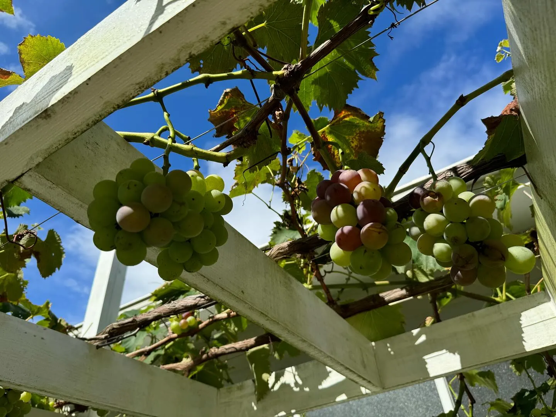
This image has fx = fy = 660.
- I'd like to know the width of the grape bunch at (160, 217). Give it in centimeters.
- 11.7 cm.
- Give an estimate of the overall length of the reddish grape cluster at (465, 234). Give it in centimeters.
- 13.3 cm.
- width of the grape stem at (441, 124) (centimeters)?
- 0.8 cm.
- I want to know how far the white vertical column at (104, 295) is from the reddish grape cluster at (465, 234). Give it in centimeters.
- 114.4 cm.
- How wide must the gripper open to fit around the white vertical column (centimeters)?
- 7.5 cm.
